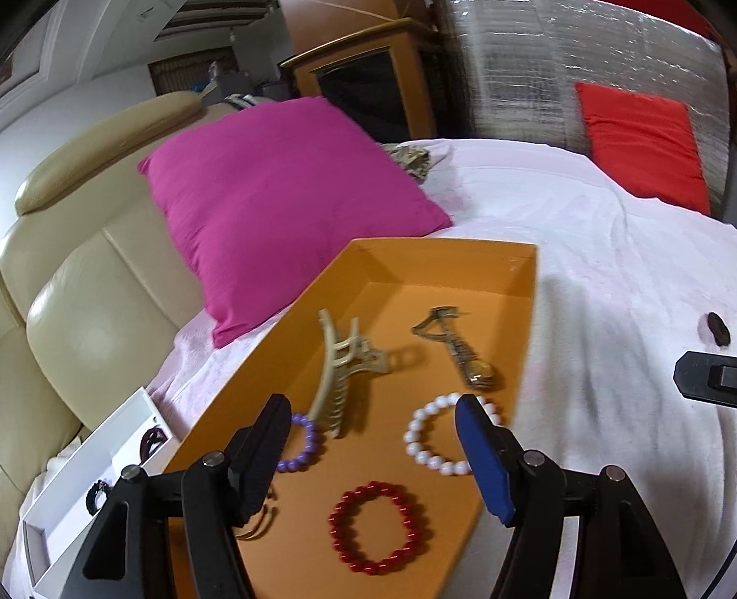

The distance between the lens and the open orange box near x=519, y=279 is 10.3 inches.
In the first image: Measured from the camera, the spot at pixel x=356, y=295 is 13.5 inches away.
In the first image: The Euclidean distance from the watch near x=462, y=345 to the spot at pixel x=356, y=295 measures 5.7 inches.
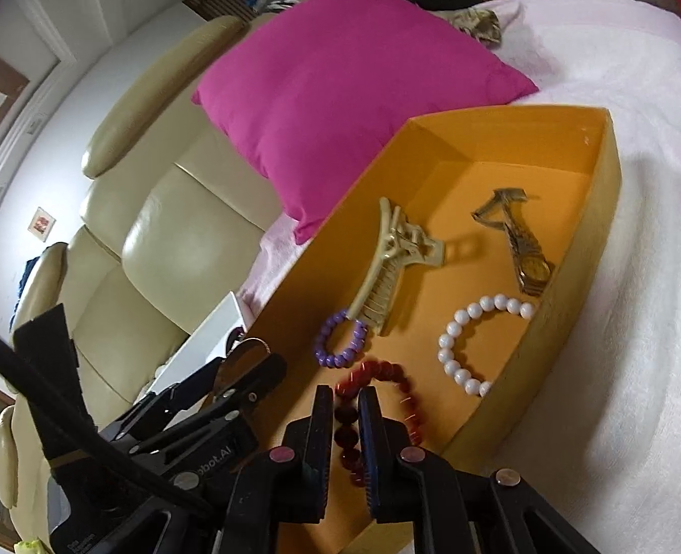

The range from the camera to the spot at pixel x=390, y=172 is 11.0 inches.
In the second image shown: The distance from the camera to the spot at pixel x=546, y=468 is 4.0 inches.
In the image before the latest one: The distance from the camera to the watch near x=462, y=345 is 9.5 inches.
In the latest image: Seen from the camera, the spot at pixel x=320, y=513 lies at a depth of 2.4 inches.
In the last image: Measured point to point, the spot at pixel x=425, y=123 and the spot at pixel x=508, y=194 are 4.5 inches apart.
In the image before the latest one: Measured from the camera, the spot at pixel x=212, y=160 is 13.3 inches away.
